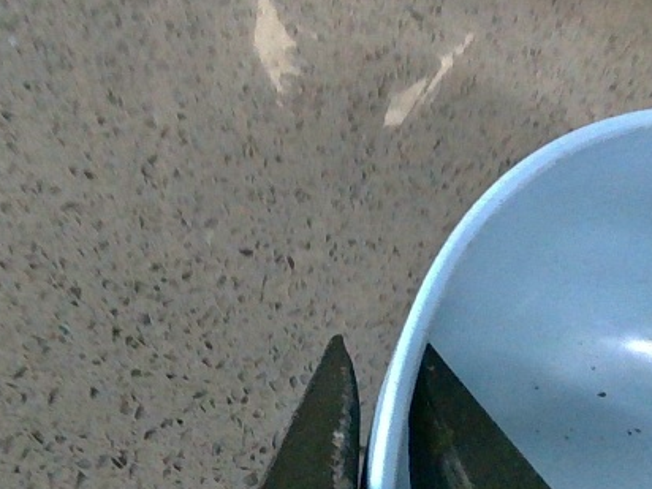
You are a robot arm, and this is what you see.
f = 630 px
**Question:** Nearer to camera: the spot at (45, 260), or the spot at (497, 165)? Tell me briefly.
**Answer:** The spot at (45, 260) is closest.

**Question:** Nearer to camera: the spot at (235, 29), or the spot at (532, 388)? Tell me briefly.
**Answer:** The spot at (532, 388) is closest.

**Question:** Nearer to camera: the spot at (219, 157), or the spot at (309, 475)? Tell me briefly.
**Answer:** The spot at (309, 475) is closest.

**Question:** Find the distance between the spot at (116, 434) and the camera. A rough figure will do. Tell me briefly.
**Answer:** About 135 mm from the camera.

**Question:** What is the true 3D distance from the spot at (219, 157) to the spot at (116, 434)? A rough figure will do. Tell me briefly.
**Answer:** That's roughly 72 mm.

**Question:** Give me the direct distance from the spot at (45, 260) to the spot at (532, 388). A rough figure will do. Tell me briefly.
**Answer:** Somewhere around 112 mm.

